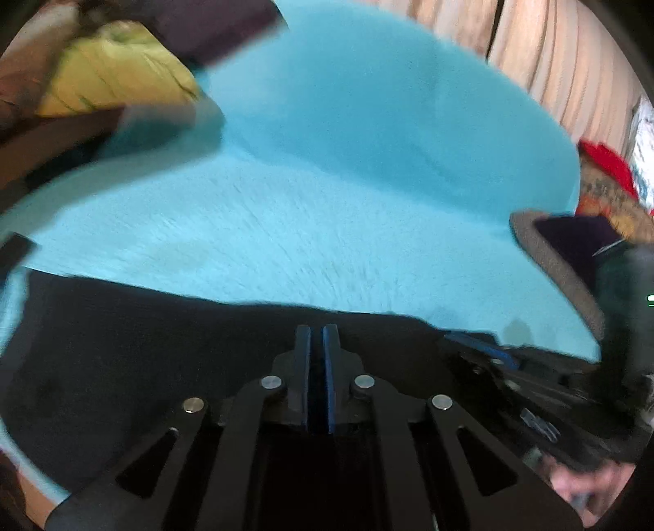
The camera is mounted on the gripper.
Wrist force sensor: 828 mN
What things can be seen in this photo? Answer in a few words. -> Covered seat, black cloth, cushions, striped curtain, gripper
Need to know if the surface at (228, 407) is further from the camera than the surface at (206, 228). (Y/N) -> N
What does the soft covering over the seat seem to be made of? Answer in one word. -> Fabric
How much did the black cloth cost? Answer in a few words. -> Can't tell from the photo
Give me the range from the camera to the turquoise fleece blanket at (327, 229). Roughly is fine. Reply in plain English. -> Roughly 31 cm.
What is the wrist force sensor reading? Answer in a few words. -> 828 mN
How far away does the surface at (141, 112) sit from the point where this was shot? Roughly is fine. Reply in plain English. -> 40 cm from the camera.
